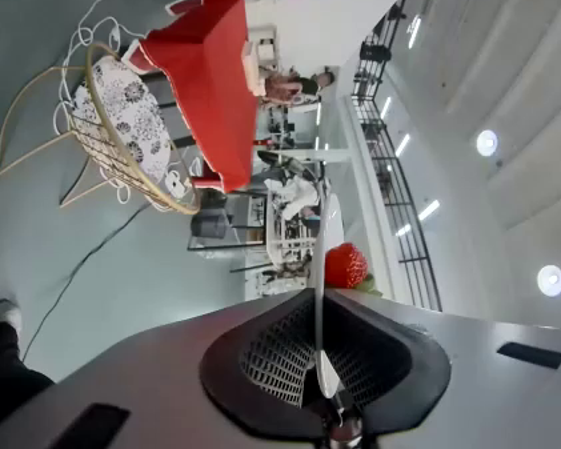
(1) The plate at [316, 292] — depth (cm)?
Solution: 10 cm
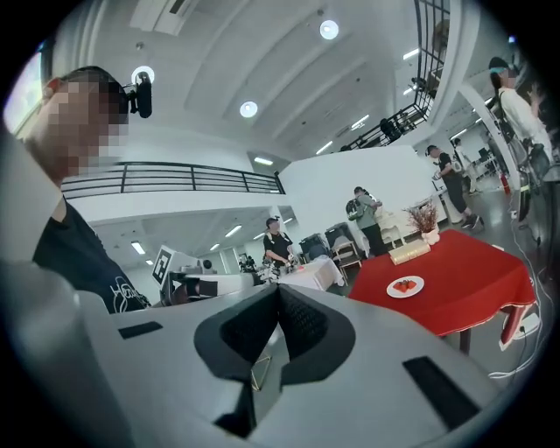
(2) The spot at [253, 138] — depth (cm)?
Solution: 471 cm
